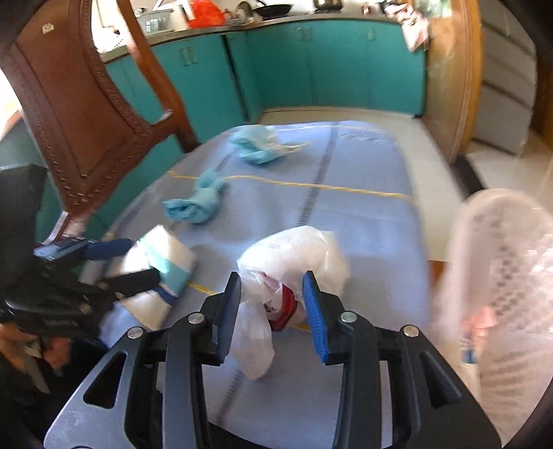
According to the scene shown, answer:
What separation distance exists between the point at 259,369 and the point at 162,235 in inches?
5.58

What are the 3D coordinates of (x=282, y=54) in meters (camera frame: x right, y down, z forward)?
(0.064, -1.217, 1.165)

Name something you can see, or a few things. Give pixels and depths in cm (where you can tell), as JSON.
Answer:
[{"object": "white mesh basket", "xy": [501, 276]}, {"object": "crumpled white plastic bag", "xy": [294, 256], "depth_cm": 13.0}]

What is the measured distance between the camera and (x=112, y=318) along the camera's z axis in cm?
17.8

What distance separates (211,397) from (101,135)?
14.21 inches

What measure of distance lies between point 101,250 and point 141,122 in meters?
0.242

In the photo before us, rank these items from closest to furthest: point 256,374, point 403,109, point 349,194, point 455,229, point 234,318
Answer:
point 234,318, point 256,374, point 349,194, point 455,229, point 403,109

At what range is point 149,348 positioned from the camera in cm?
6.1

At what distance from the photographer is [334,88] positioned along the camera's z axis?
1.278 meters

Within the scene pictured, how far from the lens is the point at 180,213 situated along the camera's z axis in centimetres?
20.8

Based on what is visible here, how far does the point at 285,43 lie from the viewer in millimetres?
1087

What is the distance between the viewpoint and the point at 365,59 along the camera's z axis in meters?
1.019

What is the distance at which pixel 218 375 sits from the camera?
130mm

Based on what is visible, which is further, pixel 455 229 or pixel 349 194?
pixel 455 229

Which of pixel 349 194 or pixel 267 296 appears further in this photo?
pixel 349 194

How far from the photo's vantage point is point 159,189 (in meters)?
0.321

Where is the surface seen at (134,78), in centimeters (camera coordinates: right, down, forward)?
(-49.4, -51.9, 50.2)

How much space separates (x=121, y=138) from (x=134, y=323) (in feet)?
0.907
